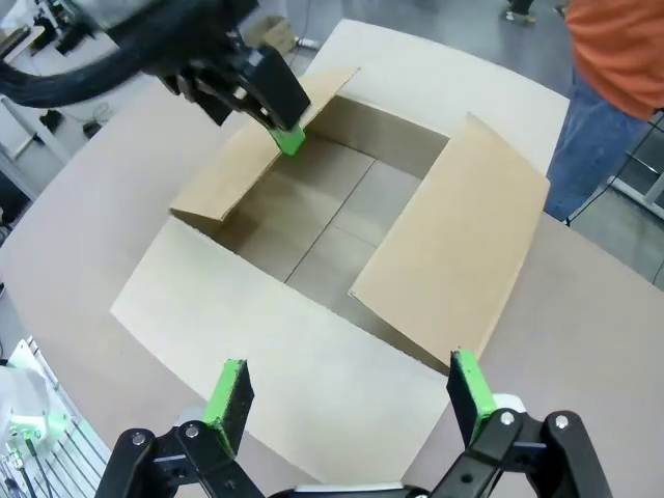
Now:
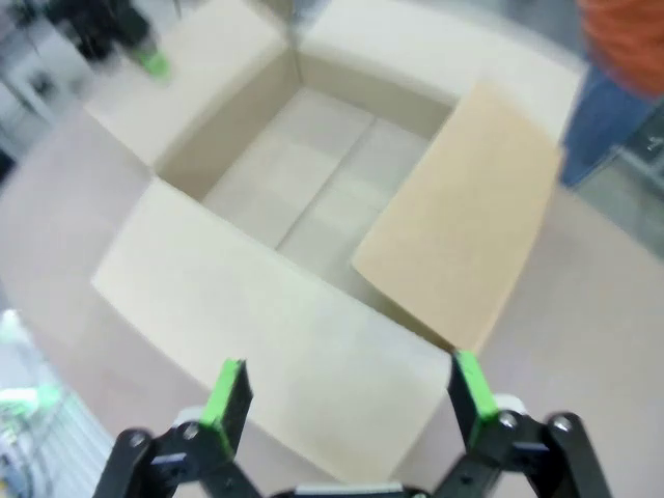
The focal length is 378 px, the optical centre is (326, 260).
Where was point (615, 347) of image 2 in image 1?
[607, 365]
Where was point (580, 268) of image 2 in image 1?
[570, 293]
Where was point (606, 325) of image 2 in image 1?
[597, 345]
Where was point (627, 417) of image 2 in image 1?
[622, 431]
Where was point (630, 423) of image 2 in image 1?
[625, 436]
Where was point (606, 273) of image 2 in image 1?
[595, 296]
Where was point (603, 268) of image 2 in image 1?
[592, 291]
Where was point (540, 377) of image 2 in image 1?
[534, 396]
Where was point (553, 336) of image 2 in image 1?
[546, 358]
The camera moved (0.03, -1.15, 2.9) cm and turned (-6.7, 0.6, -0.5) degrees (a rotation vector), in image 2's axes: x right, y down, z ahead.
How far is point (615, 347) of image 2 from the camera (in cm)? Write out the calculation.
Match in image 1: (607, 365)
Lens distortion: too large to triangulate
Depth by eye ≈ 30.0 cm
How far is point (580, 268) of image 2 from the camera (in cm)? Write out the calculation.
Match in image 1: (570, 293)
Lens distortion: too large to triangulate
Depth by eye ≈ 33.6 cm
